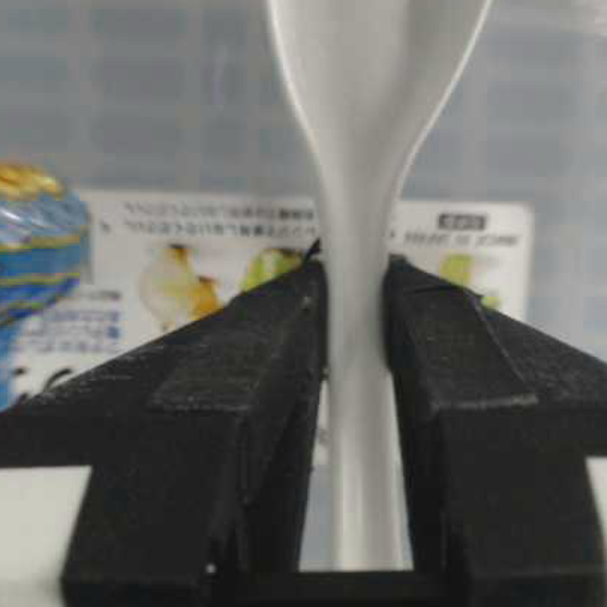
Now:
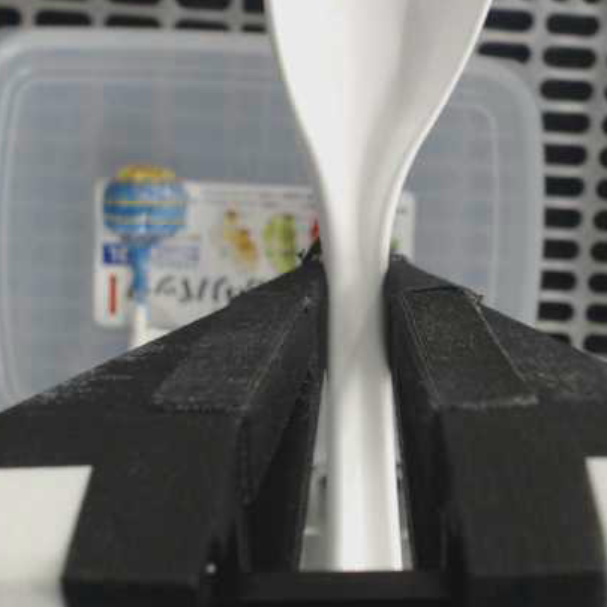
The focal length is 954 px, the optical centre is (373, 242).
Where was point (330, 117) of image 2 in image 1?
moved
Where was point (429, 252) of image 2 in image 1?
[555, 312]
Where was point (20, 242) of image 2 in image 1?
out of view
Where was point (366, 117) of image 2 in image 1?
moved
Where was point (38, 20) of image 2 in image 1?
out of view
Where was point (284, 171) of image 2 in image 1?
[277, 165]
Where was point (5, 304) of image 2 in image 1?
out of view
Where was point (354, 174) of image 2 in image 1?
moved
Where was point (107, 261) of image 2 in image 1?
out of view
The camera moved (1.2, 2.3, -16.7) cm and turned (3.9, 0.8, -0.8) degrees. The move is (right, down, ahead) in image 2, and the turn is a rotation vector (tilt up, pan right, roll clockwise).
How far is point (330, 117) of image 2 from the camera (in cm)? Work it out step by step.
In image 1: it moved, so can't triangulate
Depth ≈ 16.3 cm
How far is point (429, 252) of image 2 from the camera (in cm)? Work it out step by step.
In image 1: (555, 312)
Lens distortion: small
Corrected for the turn = (555, 312) rotated by (-3.9, -0.8, 0.8) degrees = (541, 380)
Disparity in y = 380 - 252 = 128 px
Pixels from centre = 380 - 242 = 138 px
Depth = (focal length * move down - pixels from centre * move ahead) / disparity = (954 * 2.3 - 138 * (-16.7)) / 128 = (2194.2 - (-2304.6)) / 128 = 4498.8 / 128 = 35.1 cm
